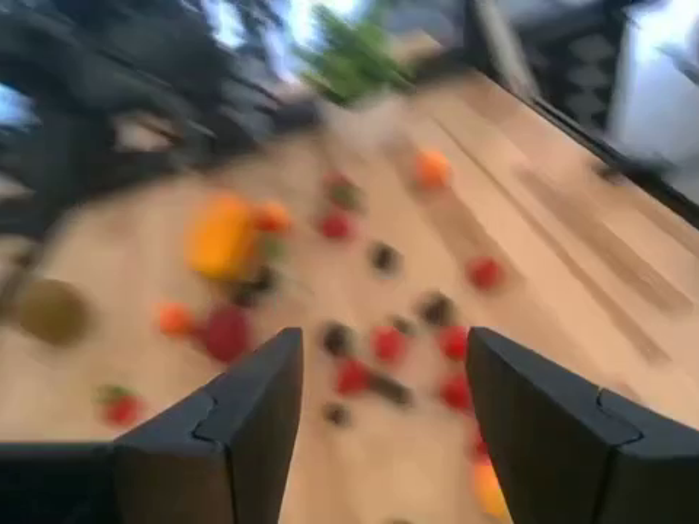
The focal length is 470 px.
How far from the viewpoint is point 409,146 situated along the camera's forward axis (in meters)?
0.55

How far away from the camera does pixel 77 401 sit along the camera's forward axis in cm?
38.9

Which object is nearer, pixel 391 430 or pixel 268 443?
pixel 268 443

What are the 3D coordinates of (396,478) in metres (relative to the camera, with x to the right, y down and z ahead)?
(0.029, 0.133, 0.287)

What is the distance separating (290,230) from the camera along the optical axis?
486mm

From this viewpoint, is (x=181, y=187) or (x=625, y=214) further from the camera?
(x=181, y=187)

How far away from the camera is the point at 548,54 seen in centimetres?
65.5

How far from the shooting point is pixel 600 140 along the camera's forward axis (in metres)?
0.48

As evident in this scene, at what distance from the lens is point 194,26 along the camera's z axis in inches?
20.57

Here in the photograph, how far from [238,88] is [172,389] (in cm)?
40.9

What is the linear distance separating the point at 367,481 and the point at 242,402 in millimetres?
252

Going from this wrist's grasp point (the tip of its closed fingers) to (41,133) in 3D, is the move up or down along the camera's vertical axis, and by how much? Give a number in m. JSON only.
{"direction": "up", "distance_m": 0.108}

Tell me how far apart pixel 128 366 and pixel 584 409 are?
411 millimetres

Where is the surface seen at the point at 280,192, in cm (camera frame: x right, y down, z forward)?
(-7.9, -7.9, 53.9)

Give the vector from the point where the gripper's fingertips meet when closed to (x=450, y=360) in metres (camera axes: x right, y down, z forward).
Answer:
(0.062, 0.050, 0.225)

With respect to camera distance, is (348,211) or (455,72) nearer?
(348,211)

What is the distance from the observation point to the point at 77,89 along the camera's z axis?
0.32m

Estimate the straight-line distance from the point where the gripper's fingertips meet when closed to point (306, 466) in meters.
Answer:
0.23

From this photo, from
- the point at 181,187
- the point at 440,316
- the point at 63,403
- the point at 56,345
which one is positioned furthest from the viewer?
the point at 181,187

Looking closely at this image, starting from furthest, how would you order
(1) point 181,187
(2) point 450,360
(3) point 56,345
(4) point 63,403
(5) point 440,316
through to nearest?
(1) point 181,187, (3) point 56,345, (4) point 63,403, (5) point 440,316, (2) point 450,360

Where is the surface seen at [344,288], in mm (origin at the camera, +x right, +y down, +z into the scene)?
(-4, 23, 412)

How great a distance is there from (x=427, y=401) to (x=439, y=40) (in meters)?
0.57

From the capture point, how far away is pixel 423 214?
45.7 cm

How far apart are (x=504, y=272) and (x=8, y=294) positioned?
514 millimetres

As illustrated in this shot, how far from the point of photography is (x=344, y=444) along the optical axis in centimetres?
31.0

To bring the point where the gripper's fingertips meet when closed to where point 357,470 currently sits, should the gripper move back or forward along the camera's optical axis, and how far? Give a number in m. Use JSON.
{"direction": "forward", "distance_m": 0.187}

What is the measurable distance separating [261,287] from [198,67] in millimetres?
291
